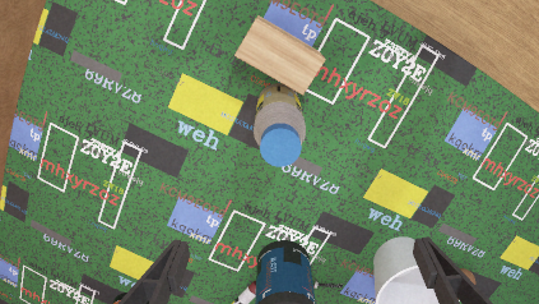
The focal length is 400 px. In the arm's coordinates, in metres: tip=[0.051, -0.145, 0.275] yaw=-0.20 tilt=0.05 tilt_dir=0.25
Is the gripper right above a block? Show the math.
Block: pixel (280, 55)
Where the gripper would land: (282, 76)
Gap right in the image ≈ -0.002 m
Gap up in the image ≈ 0.029 m
Image right, in the arm's axes = (cos(yaw), sin(yaw)) = (cos(-0.20), sin(-0.20)) = (0.980, -0.199)
Image up, in the arm's axes = (-sin(yaw), cos(yaw)) = (0.199, 0.980)
Move = gap right * image right + gap up * image up = -0.002 * (0.980, -0.199) + 0.029 * (0.199, 0.980) = (0.004, 0.029) m
New position = tip + move = (0.051, -0.145) + (0.004, 0.029) = (0.055, -0.116) m
Length of the move = sqrt(0.004^2 + 0.029^2) = 0.029 m
Lined up (within 0.02 m)? 0.029 >= 0.02, so no
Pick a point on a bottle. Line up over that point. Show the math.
Bottle: pixel (279, 125)
Where the gripper would land: (282, 76)
Gap right in the image ≈ -0.004 m
Gap up in the image ≈ -0.013 m
Image right, in the arm's axes = (cos(yaw), sin(yaw)) = (cos(-0.20), sin(-0.20)) = (0.980, -0.199)
Image up, in the arm's axes = (-sin(yaw), cos(yaw)) = (0.199, 0.980)
Move = gap right * image right + gap up * image up = -0.004 * (0.980, -0.199) + (-0.013) * (0.199, 0.980) = (-0.007, -0.012) m
New position = tip + move = (0.051, -0.145) + (-0.007, -0.012) = (0.044, -0.157) m
Length of the move = sqrt((-0.007)^2 + (-0.012)^2) = 0.014 m
Lined up already (within 0.02 m)? 0.014 < 0.02, so yes
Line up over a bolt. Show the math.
Bolt: pixel (326, 285)
Where the gripper would land: (282, 76)
Gap right in the image ≈ 0.051 m
Gap up in the image ≈ -0.262 m
Image right, in the arm's axes = (cos(yaw), sin(yaw)) = (cos(-0.20), sin(-0.20)) = (0.980, -0.199)
Image up, in the arm's axes = (-sin(yaw), cos(yaw)) = (0.199, 0.980)
Move = gap right * image right + gap up * image up = 0.051 * (0.980, -0.199) + (-0.262) * (0.199, 0.980) = (-0.002, -0.267) m
New position = tip + move = (0.051, -0.145) + (-0.002, -0.267) = (0.049, -0.412) m
Length of the move = sqrt((-0.002)^2 + (-0.267)^2) = 0.267 m
Lined up already (within 0.02 m)? 0.267 >= 0.02, so no
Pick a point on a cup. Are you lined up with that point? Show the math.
Cup: pixel (403, 290)
Where the gripper would land: (282, 76)
Gap right in the image ≈ 0.146 m
Gap up in the image ≈ -0.263 m
Image right, in the arm's axes = (cos(yaw), sin(yaw)) = (cos(-0.20), sin(-0.20)) = (0.980, -0.199)
Image up, in the arm's axes = (-sin(yaw), cos(yaw)) = (0.199, 0.980)
Move = gap right * image right + gap up * image up = 0.146 * (0.980, -0.199) + (-0.263) * (0.199, 0.980) = (0.091, -0.287) m
New position = tip + move = (0.051, -0.145) + (0.091, -0.287) = (0.142, -0.432) m
Length of the move = sqrt(0.091^2 + (-0.287)^2) = 0.301 m
Lined up (within 0.02 m)? 0.301 >= 0.02, so no
